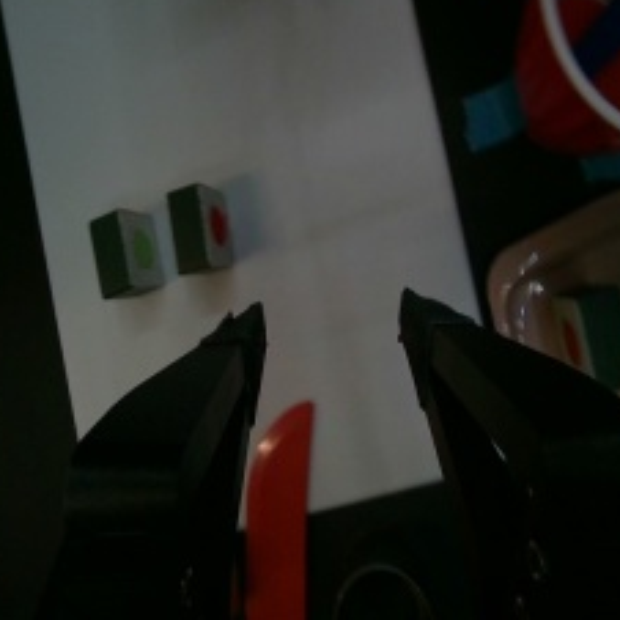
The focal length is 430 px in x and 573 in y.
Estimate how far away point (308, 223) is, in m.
0.261
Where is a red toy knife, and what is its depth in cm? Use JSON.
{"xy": [278, 508], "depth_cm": 26.2}
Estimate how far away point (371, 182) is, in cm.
25.4
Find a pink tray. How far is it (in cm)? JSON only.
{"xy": [522, 294], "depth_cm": 23.8}
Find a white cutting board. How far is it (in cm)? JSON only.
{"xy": [289, 56], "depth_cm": 26.3}
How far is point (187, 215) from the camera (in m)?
0.241
